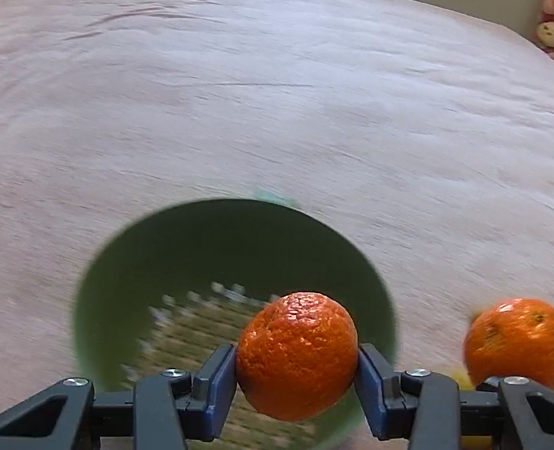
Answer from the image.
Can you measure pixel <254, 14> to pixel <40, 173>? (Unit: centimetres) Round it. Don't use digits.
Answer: Sixty-nine centimetres
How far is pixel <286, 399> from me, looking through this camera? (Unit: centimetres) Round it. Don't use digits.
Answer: Twelve centimetres
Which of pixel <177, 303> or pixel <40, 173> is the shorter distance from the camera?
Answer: Pixel <177, 303>
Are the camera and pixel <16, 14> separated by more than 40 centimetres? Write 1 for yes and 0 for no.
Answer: 1
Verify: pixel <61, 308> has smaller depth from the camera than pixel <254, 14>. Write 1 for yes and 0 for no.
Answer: 1
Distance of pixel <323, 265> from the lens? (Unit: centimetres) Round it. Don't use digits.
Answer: Thirty-one centimetres
